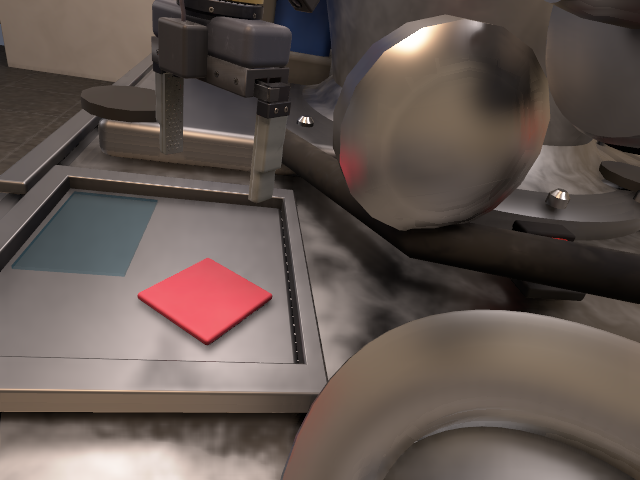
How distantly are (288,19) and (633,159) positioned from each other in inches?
48.72

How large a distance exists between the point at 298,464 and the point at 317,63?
3.786ft

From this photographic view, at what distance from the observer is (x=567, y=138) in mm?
905

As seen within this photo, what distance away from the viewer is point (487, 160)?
18.40 inches

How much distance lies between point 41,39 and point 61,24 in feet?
0.793

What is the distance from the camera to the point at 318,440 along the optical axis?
0.248 meters

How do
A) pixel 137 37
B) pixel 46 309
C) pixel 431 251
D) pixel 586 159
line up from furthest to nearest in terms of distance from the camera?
pixel 137 37 → pixel 586 159 → pixel 431 251 → pixel 46 309

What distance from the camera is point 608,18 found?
0.315 metres

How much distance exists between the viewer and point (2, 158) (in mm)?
2500

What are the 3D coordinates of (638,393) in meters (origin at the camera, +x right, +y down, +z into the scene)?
(0.263, 0.127, 0.359)

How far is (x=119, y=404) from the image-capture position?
1.097 ft

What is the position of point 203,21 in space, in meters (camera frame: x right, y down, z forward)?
(-0.083, -0.157, 0.311)

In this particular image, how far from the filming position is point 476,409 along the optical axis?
361mm

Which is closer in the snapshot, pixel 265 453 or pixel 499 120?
pixel 265 453

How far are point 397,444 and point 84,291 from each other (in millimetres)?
335

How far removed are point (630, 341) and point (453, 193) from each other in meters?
0.213

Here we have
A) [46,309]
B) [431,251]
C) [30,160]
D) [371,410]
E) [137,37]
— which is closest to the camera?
[371,410]

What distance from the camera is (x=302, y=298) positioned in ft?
1.519

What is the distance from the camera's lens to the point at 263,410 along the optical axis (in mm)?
360

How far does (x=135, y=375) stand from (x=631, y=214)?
3.040ft

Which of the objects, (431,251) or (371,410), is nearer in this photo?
(371,410)

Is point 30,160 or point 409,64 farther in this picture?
point 30,160

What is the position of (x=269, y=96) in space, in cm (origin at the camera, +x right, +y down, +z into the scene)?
(-3.6, -10.3, 31.1)
